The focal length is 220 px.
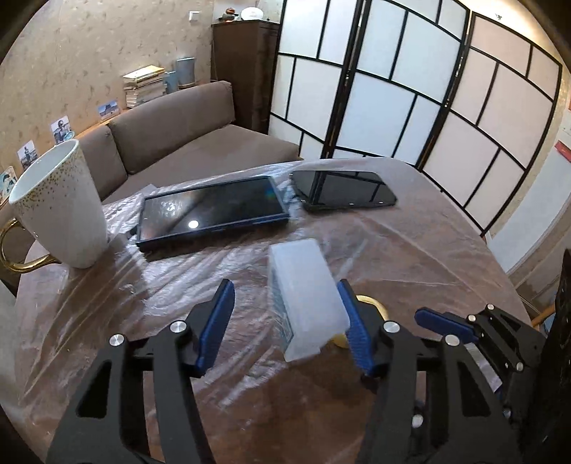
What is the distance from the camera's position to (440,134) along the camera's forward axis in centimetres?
109.2

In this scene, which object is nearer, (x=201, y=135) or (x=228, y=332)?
(x=228, y=332)

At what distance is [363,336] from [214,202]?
18.9 centimetres

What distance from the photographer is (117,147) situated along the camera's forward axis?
2.774 ft

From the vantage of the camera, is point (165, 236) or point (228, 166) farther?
point (228, 166)

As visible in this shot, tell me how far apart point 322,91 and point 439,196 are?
118.1cm

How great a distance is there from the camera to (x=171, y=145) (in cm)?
113.4

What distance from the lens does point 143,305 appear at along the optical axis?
14.9 cm

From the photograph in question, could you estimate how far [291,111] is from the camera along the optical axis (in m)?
1.445

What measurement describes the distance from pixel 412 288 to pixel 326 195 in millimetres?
144

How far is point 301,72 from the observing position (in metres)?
1.191

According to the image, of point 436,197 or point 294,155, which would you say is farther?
point 294,155

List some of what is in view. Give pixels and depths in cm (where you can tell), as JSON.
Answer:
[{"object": "gold handle", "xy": [41, 262]}, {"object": "blue case", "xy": [214, 210], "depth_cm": 20.8}, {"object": "translucent white plastic box", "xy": [303, 296], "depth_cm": 8.5}, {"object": "folding screen", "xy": [428, 107], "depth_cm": 100.3}, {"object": "brown sofa", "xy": [200, 128], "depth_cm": 127.1}, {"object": "black tablet", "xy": [342, 192], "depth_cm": 26.2}]

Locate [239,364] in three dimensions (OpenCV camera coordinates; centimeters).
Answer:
(-3.1, 9.3, 13.3)

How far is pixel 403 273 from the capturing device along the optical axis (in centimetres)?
19.9

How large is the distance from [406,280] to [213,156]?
46.77 inches

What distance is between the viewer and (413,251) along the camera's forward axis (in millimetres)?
221

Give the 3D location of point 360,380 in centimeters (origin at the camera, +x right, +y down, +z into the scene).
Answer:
(5.8, 11.1, 13.1)
